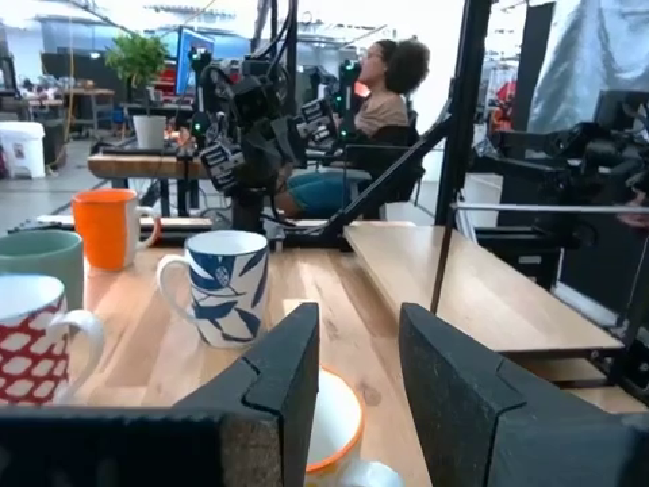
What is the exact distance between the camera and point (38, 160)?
16.415 feet

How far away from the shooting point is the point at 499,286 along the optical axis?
0.536 metres

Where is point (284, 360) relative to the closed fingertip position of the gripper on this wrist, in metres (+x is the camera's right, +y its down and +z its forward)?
(-0.017, 0.000, -0.036)

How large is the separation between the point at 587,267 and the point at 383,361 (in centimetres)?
239.6

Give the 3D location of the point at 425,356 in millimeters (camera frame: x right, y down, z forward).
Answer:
(20, 22, 85)

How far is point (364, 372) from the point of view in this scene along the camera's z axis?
42.1 cm

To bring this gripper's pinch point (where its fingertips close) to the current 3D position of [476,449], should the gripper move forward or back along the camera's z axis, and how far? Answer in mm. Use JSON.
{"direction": "back", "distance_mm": 44}

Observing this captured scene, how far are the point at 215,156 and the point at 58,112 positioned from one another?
5.601m

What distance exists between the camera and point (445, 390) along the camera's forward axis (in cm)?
7.6

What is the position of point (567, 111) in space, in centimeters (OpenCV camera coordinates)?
(130.9, -71.1, 234.8)

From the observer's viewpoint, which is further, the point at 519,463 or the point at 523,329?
the point at 523,329

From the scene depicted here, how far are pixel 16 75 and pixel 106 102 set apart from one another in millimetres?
936

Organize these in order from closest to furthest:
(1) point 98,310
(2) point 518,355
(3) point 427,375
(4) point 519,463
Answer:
(4) point 519,463
(3) point 427,375
(2) point 518,355
(1) point 98,310

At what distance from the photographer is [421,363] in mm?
87

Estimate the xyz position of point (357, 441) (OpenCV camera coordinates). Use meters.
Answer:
(0.015, 0.090, 0.197)

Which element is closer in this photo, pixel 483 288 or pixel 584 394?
pixel 584 394

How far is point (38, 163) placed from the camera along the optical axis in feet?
16.439

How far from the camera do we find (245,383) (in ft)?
0.216

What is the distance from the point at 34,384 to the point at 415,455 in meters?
0.278

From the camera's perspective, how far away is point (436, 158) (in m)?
0.817

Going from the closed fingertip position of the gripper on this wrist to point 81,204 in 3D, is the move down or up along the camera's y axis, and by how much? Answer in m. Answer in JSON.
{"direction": "up", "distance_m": 0.072}

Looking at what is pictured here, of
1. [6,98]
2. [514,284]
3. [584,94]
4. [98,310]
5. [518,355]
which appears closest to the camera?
[518,355]

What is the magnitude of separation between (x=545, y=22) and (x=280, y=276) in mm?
2601

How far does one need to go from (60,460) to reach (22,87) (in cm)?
616.2

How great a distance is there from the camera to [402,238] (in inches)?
27.90

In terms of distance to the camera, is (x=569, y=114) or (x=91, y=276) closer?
(x=91, y=276)

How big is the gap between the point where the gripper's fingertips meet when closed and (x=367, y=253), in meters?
0.522
